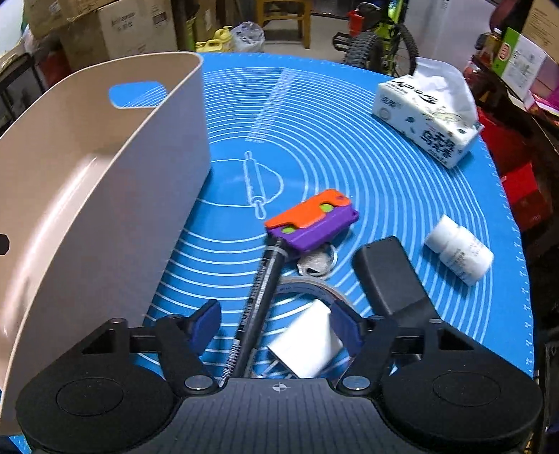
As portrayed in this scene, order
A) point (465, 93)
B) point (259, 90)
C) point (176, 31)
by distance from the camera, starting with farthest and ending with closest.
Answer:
point (176, 31) → point (259, 90) → point (465, 93)

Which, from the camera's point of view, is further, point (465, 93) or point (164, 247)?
point (465, 93)

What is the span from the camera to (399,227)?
233 millimetres

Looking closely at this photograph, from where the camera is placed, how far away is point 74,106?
21.8 centimetres

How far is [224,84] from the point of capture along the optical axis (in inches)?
14.80

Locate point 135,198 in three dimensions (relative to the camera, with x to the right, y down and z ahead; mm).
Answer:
(-78, -17, 129)

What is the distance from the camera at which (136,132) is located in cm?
11.4

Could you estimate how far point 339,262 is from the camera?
0.699ft

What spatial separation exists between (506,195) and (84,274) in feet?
1.459

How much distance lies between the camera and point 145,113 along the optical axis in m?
0.240

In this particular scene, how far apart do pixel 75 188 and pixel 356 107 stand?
0.387 meters

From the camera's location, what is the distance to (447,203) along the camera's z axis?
0.253 meters

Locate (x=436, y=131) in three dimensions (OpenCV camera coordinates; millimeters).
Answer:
(187, -117, 265)

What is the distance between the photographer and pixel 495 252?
0.722ft

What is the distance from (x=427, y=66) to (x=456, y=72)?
0.056 meters

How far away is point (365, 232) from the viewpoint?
23.0 centimetres

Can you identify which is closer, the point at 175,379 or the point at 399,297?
the point at 175,379

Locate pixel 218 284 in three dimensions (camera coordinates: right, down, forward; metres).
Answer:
(-0.048, 0.044, 0.200)

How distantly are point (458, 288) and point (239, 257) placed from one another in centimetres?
19.9

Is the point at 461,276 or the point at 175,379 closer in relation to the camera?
the point at 175,379

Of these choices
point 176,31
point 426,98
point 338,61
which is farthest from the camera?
point 338,61

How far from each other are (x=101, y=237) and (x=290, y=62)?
45.6 cm

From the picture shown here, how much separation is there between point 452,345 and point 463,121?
0.304 m
